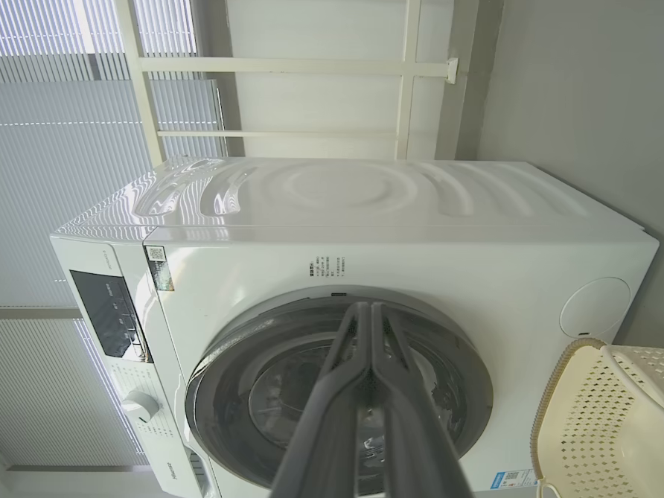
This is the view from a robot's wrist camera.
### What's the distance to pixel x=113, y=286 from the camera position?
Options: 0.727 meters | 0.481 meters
0.481 meters

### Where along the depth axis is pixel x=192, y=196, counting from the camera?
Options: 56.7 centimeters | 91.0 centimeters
56.7 centimeters

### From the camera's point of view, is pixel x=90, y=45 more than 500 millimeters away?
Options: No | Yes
Yes

